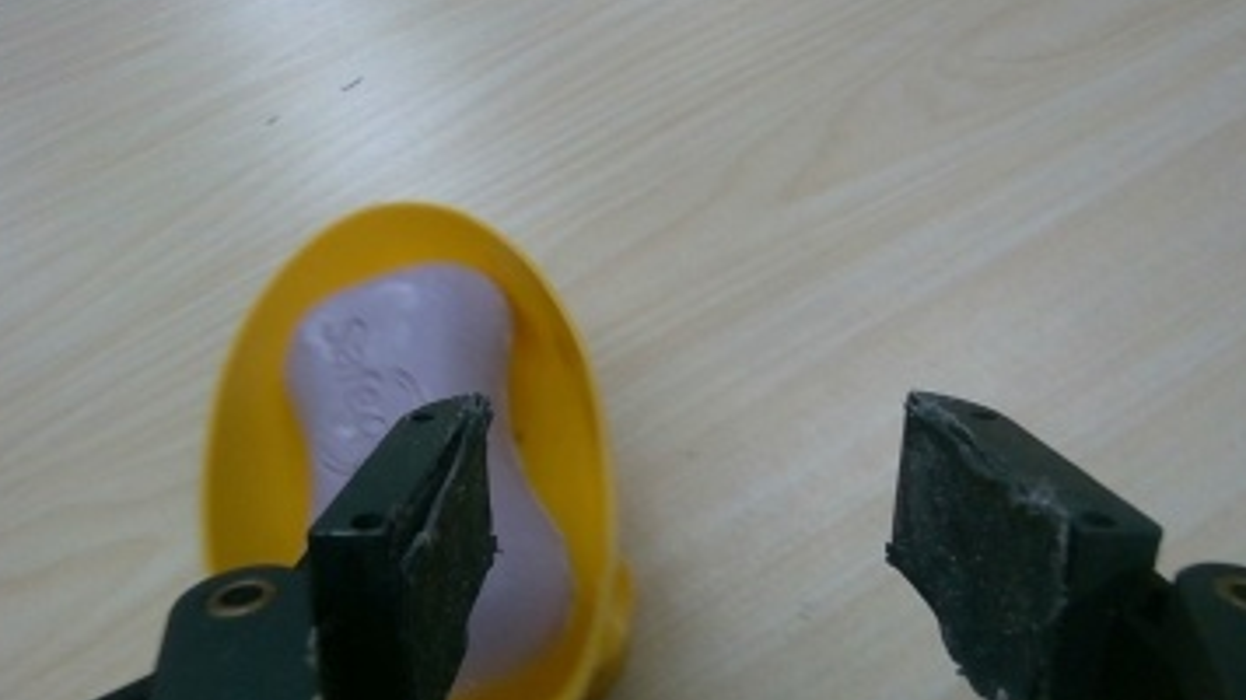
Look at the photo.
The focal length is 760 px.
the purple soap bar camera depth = 0.151 metres.
